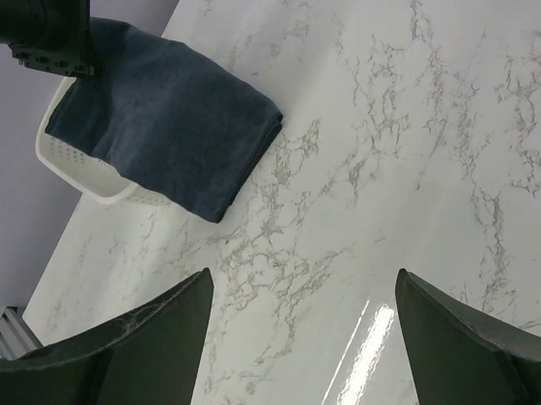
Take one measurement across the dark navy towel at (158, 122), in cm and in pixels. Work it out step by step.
Real size ≈ 17.5 cm
Endpoints: (127, 178), (198, 53)
Apparent size = √((198 - 127)² + (178 - 53)²) = 144 px
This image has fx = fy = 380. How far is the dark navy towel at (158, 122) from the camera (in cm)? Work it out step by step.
Distance from the camera = focal length · real size / apparent size = 380 · 17.5 / 144 = 46.2 cm
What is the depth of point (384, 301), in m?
0.363
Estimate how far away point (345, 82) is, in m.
0.460
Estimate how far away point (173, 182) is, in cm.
46.8
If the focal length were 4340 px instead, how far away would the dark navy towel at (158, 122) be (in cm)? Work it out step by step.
Distance from the camera = focal length · real size / apparent size = 4340 · 17.5 / 144 = 527.4 cm
